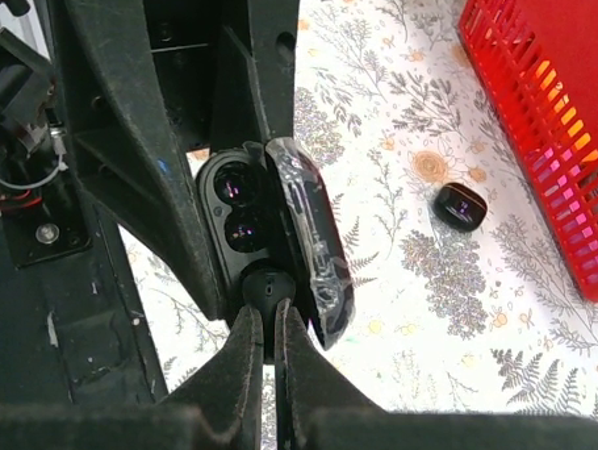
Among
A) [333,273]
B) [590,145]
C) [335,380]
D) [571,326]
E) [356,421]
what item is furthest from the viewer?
[571,326]

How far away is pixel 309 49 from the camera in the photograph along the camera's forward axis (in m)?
0.621

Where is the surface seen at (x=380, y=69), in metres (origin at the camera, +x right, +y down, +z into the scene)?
(0.096, -0.184, 0.627)

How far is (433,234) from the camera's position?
54.2cm

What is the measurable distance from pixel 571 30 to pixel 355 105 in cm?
21.8

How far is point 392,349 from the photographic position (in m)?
0.480

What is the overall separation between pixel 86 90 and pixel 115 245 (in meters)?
0.333

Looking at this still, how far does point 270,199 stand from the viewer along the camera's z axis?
0.165 m

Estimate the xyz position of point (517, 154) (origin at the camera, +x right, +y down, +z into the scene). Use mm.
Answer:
(247, -79, 600)

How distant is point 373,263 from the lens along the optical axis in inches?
20.27

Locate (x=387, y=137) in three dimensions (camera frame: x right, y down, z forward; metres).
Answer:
(0.097, -0.097, 0.585)

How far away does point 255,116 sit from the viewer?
0.168 meters

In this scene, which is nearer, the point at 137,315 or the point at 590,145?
the point at 137,315

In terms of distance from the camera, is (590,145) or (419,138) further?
(419,138)

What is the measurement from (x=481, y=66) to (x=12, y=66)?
50.6 centimetres

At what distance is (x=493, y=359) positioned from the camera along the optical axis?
494 millimetres

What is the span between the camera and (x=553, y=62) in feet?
1.690

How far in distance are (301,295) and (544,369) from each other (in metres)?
0.434

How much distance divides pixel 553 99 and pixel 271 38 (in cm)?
44.7

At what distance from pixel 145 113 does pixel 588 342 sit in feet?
1.712

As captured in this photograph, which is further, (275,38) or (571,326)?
(571,326)

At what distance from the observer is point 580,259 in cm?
52.8

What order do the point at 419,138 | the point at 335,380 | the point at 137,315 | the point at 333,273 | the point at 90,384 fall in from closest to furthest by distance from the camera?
1. the point at 335,380
2. the point at 333,273
3. the point at 90,384
4. the point at 137,315
5. the point at 419,138
